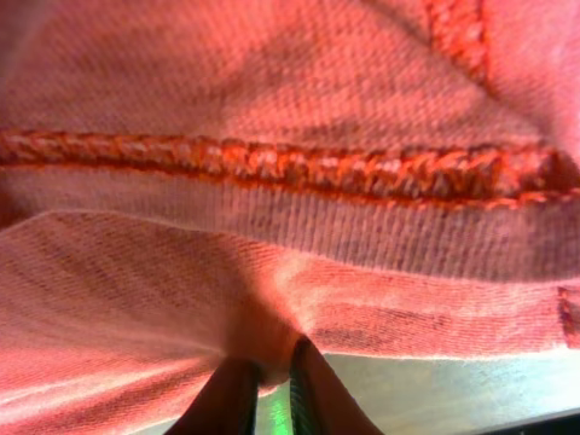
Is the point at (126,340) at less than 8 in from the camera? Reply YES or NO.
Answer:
YES
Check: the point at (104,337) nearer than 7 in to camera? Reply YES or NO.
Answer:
YES
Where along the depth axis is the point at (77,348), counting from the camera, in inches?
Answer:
3.7
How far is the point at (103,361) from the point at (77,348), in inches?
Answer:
0.3
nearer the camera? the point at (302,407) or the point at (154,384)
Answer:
point at (302,407)
